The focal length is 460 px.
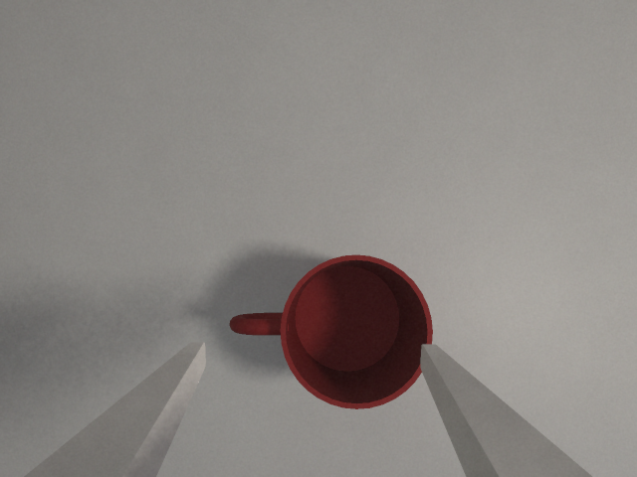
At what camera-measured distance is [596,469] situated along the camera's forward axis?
347mm

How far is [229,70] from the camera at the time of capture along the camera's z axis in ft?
1.244

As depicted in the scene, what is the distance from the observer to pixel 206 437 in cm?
35.2

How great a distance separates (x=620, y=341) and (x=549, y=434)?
90 mm

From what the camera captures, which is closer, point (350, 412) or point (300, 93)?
point (350, 412)

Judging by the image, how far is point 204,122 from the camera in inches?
14.76

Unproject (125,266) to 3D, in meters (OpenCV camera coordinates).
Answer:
(-0.151, 0.022, 0.364)

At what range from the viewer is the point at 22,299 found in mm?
362

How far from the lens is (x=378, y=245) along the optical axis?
1.196ft

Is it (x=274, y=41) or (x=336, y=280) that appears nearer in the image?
(x=336, y=280)

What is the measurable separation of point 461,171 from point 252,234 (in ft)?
0.568

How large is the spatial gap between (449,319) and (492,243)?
68mm

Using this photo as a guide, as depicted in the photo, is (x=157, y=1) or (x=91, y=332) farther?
(x=157, y=1)

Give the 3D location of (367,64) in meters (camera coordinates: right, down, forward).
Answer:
(0.040, -0.142, 0.379)

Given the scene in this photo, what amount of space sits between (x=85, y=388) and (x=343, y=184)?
25.4 centimetres

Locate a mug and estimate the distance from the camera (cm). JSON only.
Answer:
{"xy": [350, 331], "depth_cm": 35.4}

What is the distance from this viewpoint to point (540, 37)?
38.0 centimetres

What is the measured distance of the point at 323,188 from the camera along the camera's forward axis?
36.9 centimetres
